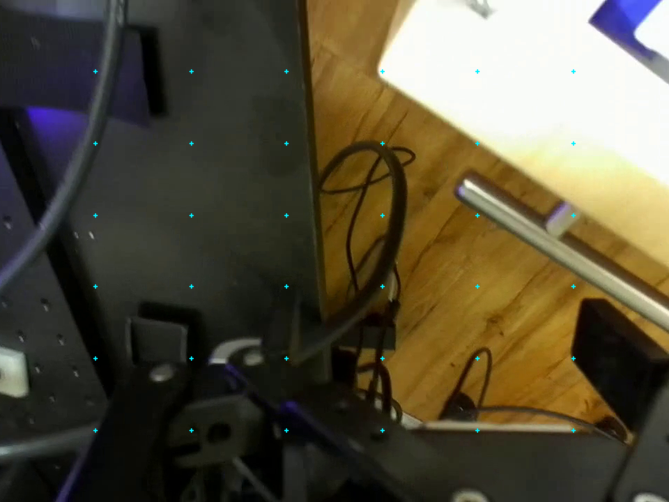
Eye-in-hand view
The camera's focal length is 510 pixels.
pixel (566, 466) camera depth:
0.086 m
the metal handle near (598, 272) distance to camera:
0.181 m
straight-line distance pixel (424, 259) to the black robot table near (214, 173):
0.901 m
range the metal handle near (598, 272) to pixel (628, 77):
0.073 m
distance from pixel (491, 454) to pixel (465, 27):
0.094 m
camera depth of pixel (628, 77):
0.134 m
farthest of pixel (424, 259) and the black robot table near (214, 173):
pixel (424, 259)
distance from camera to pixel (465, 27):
0.120 m
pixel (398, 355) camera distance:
1.246 m
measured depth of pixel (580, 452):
0.090 m
